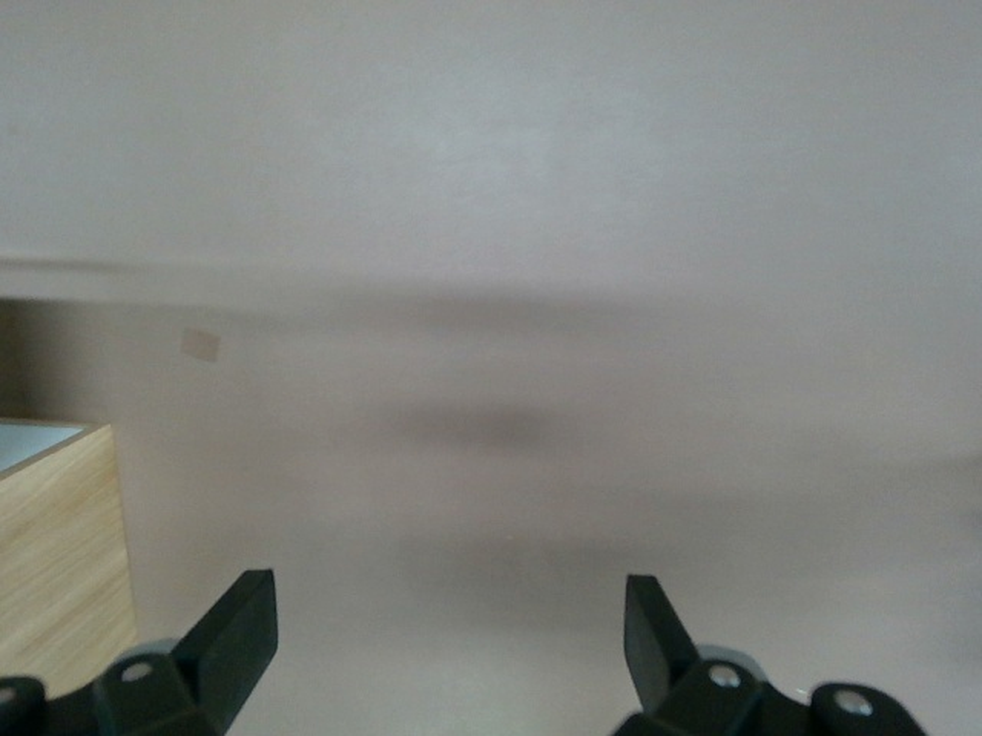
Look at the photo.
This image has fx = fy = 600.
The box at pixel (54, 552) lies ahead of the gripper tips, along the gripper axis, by 25.9 cm.
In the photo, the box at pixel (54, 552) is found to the left of the gripper.
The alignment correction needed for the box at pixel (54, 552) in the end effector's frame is 30.9 cm left and 10.4 cm down.
